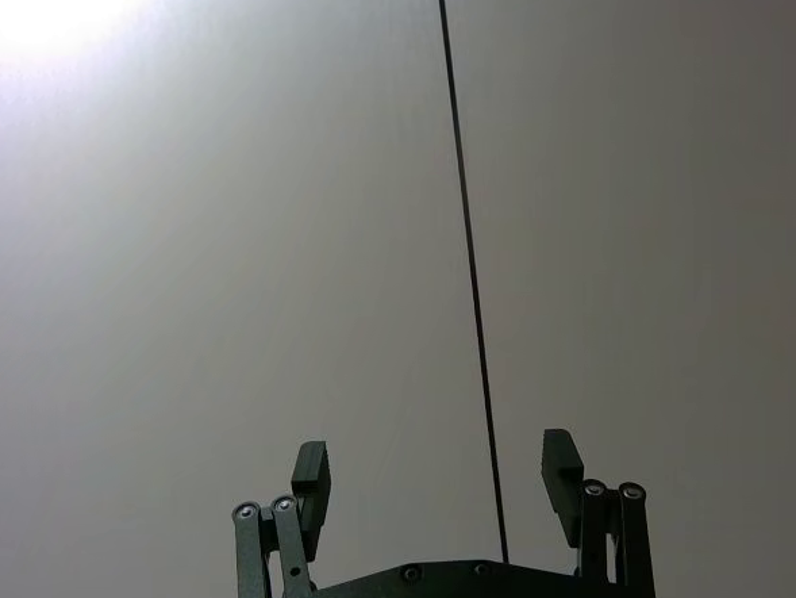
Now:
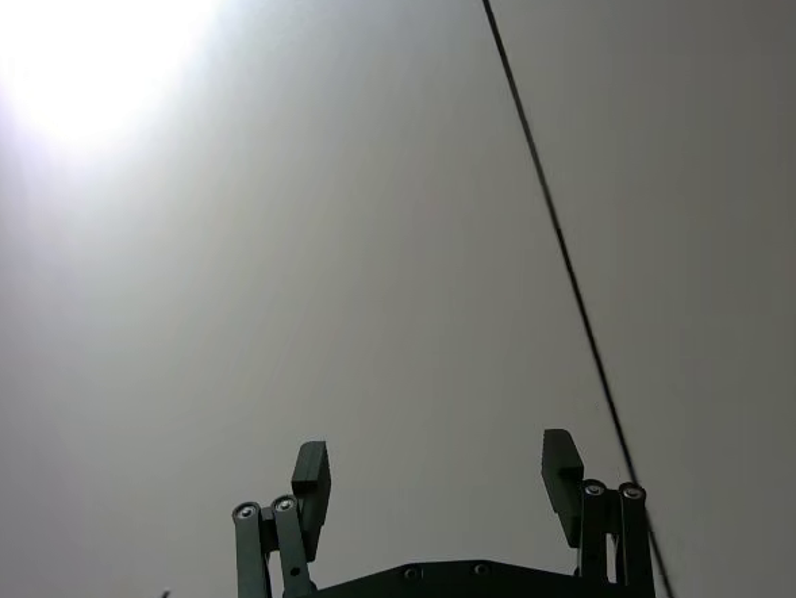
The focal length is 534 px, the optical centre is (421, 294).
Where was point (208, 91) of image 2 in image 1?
[164, 39]
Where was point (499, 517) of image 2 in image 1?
[372, 495]
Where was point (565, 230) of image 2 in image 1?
[478, 240]
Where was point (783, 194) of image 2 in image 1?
[661, 242]
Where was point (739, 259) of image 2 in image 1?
[618, 291]
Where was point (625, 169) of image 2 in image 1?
[538, 196]
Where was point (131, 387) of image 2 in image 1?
[20, 321]
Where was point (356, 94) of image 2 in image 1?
[311, 75]
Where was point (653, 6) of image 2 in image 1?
[586, 59]
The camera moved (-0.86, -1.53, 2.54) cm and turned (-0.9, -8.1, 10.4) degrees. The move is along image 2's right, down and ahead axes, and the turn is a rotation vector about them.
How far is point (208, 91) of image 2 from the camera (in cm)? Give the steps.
Match in image 1: (164, 39)
Lens distortion: small
Without the rotation = (164, 39) rotated by (0.9, 8.1, -10.4) degrees = (211, 86)
Parallax in y = 86 - 91 = -5 px, too small to triangulate
Depth by eye: about 52.1 cm
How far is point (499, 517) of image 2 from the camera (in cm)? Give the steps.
Match in image 1: (372, 495)
Lens distortion: small
Without the rotation = (372, 495) rotated by (0.9, 8.1, -10.4) degrees = (483, 485)
Parallax in y = 485 - 517 = -32 px
Pixels from centre = 485 - 294 = 191 px
Depth = (focal length * move down - pixels from centre * move ahead) / parallax = (534 * (-1.53) - 191 * 2.54) / (-32) = (-817.02 - 485.14) / (-32) = -1302.16 / (-32) = 40.7 cm
